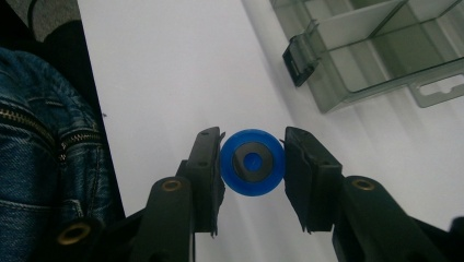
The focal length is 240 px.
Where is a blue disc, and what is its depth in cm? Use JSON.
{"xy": [250, 138], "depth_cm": 8.7}
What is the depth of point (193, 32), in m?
0.184
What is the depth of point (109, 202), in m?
0.205
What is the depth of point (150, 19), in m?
0.186
